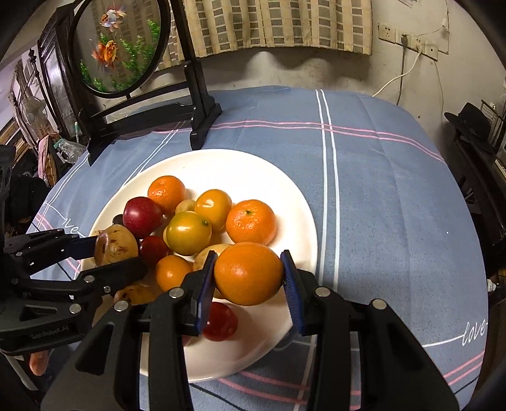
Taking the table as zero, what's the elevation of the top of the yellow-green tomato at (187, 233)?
4.9 cm
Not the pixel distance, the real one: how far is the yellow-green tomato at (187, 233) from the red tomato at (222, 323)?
7.3 cm
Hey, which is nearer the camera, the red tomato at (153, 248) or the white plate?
the red tomato
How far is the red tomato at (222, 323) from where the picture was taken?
11.6 cm
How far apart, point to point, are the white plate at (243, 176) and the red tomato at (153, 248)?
12.4 cm
